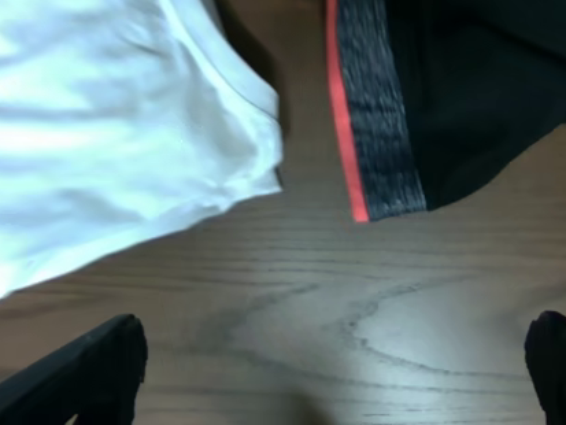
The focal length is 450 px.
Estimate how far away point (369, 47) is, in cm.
25.9
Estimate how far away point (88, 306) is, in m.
0.31
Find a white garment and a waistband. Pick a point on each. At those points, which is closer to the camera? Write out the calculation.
White garment: at (47, 95), depth ≈ 21.8 cm
Waistband: at (367, 82), depth ≈ 26.7 cm
Compare the depths: 21.8 < 26.7
Closer: white garment
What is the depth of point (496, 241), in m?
0.30
